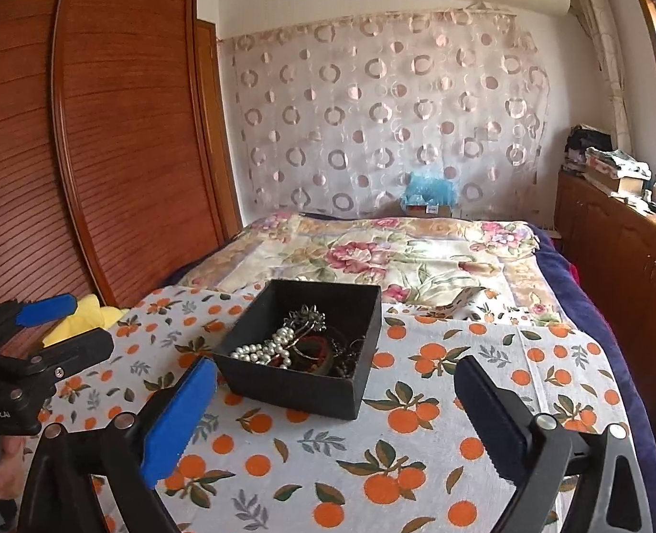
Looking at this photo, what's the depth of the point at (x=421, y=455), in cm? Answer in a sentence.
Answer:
Looking through the camera, the point at (x=421, y=455) is about 18.3 centimeters away.
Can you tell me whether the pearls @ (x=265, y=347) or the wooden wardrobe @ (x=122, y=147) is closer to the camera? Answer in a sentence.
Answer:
Of the two, the pearls @ (x=265, y=347) and the wooden wardrobe @ (x=122, y=147), the one nearest the camera is the pearls.
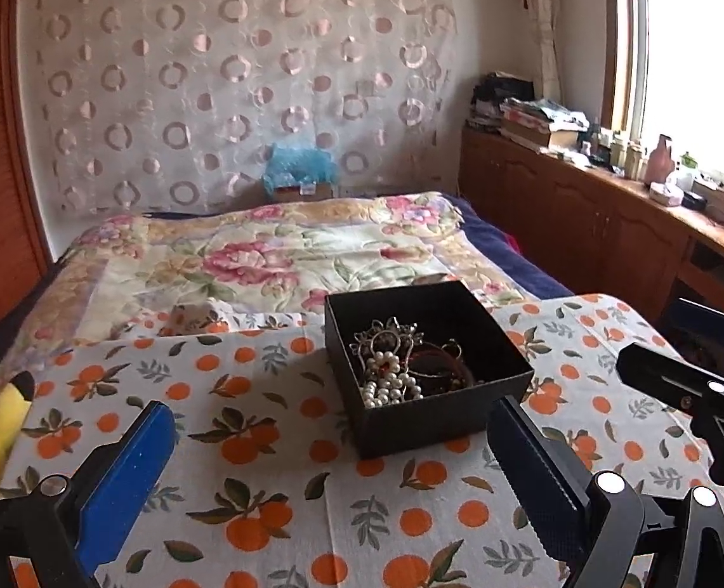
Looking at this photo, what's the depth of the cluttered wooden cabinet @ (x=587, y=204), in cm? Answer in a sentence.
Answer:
Looking through the camera, the cluttered wooden cabinet @ (x=587, y=204) is about 139.1 centimeters away.
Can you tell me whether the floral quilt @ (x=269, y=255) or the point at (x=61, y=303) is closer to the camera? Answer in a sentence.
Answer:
Of the two, the floral quilt @ (x=269, y=255) and the point at (x=61, y=303), the one nearest the camera is the point at (x=61, y=303).
